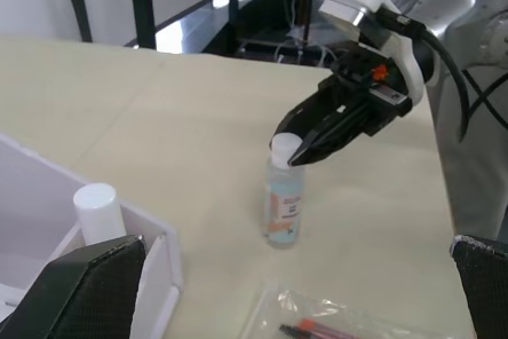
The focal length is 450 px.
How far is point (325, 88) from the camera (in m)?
0.369
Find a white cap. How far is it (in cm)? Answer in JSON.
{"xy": [95, 199], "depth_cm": 25.8}
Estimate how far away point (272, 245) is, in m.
0.409
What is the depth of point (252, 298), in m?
0.362
